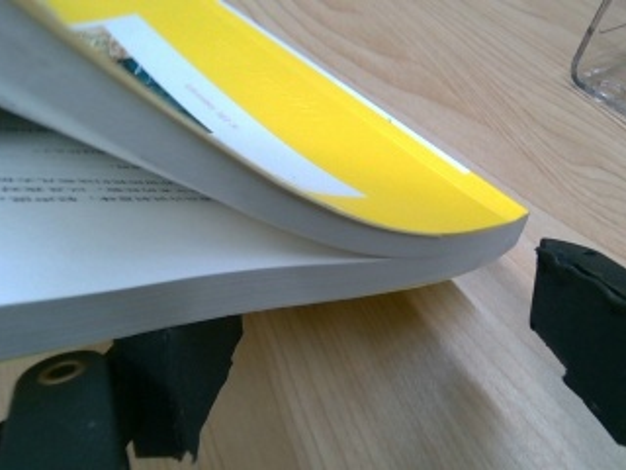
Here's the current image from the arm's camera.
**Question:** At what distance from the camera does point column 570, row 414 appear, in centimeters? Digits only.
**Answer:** 10.7

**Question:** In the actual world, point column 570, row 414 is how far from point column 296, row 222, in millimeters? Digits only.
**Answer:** 96

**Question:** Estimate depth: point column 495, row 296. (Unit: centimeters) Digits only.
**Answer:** 12.9

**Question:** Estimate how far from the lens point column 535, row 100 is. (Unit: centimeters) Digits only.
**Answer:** 18.7

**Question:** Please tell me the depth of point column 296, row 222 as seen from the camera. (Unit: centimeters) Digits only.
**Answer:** 6.6

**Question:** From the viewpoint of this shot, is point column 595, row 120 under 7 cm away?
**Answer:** No

